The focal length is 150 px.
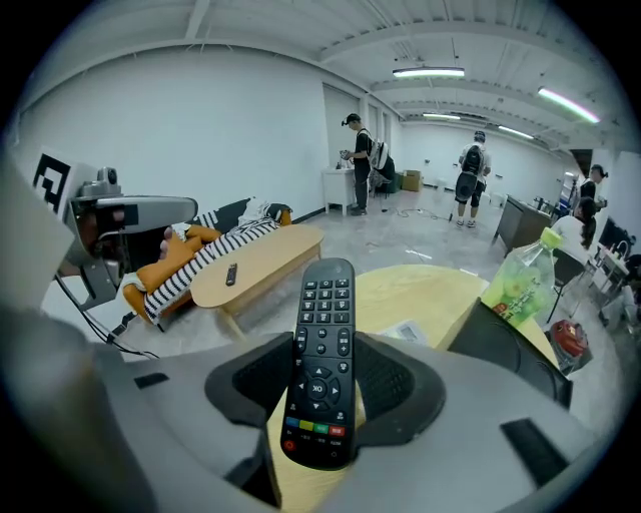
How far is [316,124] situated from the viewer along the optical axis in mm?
2043

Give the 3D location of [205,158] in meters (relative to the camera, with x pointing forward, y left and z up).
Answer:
(1.240, 1.285, 1.095)

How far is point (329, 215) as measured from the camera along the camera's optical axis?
2.756 m

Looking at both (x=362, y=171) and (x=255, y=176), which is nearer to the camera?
(x=255, y=176)

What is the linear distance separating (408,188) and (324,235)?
4657 mm

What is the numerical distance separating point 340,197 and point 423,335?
270.6 cm

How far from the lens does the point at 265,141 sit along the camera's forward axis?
1641 mm

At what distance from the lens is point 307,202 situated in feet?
8.442

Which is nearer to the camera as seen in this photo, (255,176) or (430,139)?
(255,176)

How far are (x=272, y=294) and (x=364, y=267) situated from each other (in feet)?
3.015

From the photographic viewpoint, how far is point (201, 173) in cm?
127.9

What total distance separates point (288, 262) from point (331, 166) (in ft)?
8.497

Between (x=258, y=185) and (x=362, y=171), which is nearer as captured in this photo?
(x=258, y=185)

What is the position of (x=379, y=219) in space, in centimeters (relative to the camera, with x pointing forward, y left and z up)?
(242.6, -94.7, 64.8)

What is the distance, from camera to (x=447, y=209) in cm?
275.6

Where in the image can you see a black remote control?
(321, 372)

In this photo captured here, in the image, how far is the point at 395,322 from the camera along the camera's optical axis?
0.246 meters

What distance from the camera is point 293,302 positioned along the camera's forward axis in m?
1.230
